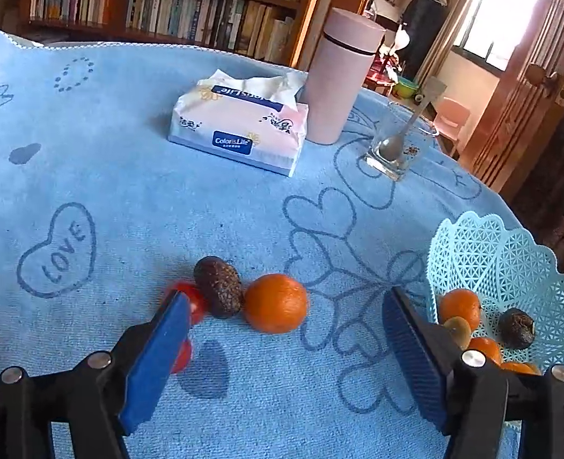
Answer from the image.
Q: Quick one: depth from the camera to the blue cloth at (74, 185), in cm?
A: 22.7 cm
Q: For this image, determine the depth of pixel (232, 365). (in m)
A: 0.180 m
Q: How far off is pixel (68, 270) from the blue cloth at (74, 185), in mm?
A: 80 mm
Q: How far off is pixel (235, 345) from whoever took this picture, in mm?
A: 189 mm
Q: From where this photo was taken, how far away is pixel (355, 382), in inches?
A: 7.5 in
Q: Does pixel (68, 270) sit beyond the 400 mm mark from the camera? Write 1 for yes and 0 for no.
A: 0
